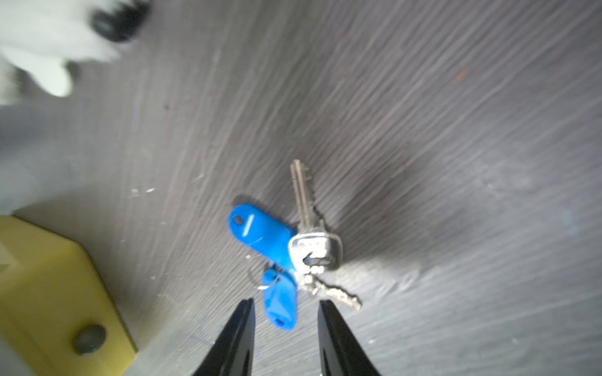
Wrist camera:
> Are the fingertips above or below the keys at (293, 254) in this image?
Below.
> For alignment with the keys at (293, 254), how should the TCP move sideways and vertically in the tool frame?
0.1 cm right; 1.2 cm up.
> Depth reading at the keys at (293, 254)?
10.8 cm.
